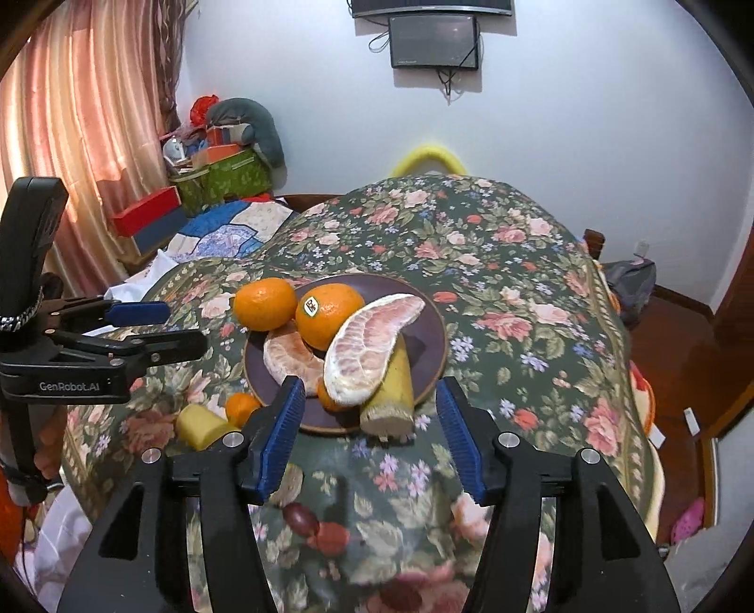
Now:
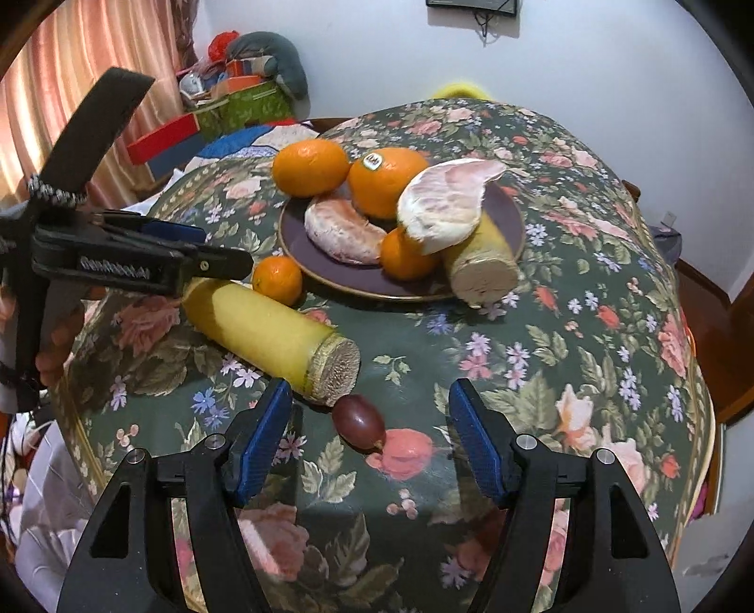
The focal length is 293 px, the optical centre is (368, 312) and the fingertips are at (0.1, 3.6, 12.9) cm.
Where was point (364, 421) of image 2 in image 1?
[302, 519]
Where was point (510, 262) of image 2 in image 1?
[404, 414]
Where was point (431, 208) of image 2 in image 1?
[345, 370]
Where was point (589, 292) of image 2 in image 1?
[505, 400]
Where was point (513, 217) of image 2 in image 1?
[438, 338]
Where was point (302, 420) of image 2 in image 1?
[264, 515]
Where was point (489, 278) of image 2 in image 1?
[388, 426]
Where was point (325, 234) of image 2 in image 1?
[277, 372]
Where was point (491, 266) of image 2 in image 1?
[387, 420]
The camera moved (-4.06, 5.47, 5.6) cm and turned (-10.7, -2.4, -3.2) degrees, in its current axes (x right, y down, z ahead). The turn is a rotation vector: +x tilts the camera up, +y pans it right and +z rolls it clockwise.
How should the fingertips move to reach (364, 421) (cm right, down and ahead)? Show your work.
In image 1: (302, 519)
Lens distortion: too large to triangulate
Depth ≈ 11.3 cm
Right of the camera ≈ -0.2 cm
Down from the camera ≈ 4.4 cm
Offset = (right, down, depth) - fingertips = (-0.2, 4.4, 11.3) - (0.1, 3.6, 12.9) = (-0.3, 0.8, -1.6) cm
Between the fingers? yes
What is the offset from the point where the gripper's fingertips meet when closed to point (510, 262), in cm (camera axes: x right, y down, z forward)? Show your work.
In image 1: (404, 414)
Lens distortion: too large to triangulate
Depth ≈ 12.4 cm
Right of the camera ≈ 6.6 cm
Down from the camera ≈ -2.4 cm
Offset = (right, down, depth) - fingertips = (6.6, -2.4, 12.4) - (0.1, 3.6, 12.9) = (6.5, -6.0, -0.5) cm
Between the fingers? no
